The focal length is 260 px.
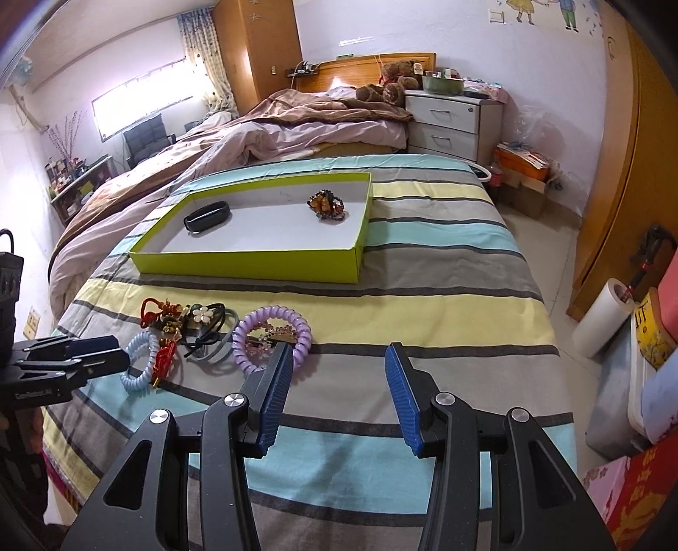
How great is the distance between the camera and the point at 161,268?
244mm

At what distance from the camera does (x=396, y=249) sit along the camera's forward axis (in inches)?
8.98

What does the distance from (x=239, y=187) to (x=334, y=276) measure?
22.5 centimetres

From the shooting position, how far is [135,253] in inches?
9.37

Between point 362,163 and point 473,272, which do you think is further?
point 362,163

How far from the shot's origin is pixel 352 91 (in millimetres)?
1466

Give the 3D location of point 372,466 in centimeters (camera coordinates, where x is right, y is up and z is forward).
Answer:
(1.8, -9.4, 11.1)

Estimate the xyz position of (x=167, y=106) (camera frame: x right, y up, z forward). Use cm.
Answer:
(-183.7, 192.9, 188.0)

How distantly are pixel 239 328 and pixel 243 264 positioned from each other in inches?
2.63

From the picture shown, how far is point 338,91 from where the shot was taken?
153.4 cm

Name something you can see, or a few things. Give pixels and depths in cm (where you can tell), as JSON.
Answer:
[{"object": "lilac coil bracelet", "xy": [271, 335]}, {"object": "white flower charm", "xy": [204, 315], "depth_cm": 18.6}, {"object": "beaded amber ornament", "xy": [326, 206], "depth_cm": 26.9}]

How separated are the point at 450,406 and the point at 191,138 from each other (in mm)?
2304

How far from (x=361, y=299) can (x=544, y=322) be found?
0.148 meters

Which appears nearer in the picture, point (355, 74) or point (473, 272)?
point (473, 272)

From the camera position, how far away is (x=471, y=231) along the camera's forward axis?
23.3 centimetres

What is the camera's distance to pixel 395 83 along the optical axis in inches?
39.95

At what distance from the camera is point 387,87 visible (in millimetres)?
1024

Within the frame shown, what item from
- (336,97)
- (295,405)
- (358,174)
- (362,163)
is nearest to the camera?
(295,405)
